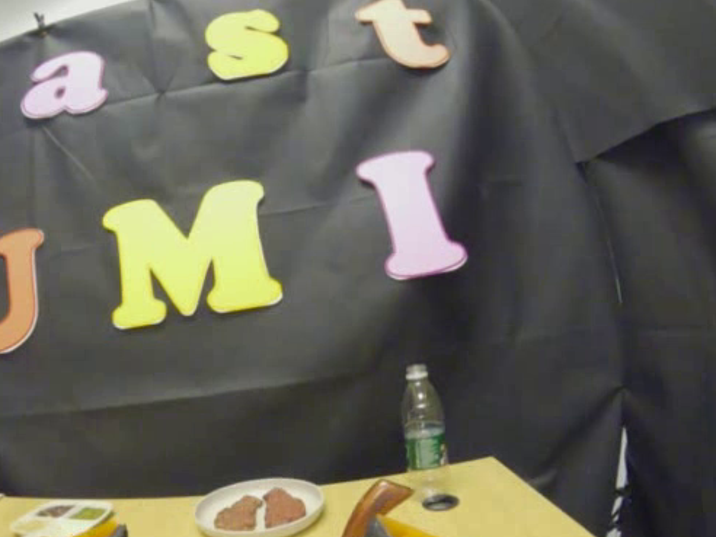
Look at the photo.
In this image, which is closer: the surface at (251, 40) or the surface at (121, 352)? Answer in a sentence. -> The surface at (121, 352) sits closer.
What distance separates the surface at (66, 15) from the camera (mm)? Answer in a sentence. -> It's roughly 981 mm from the lens.
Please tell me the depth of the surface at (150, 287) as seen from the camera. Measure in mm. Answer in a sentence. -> I'd say 892 mm.
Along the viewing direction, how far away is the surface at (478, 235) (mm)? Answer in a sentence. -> Its depth is about 989 mm.
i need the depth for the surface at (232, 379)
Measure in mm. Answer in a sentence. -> It's roughly 869 mm from the lens.
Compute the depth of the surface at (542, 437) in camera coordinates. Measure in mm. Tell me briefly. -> 929 mm.
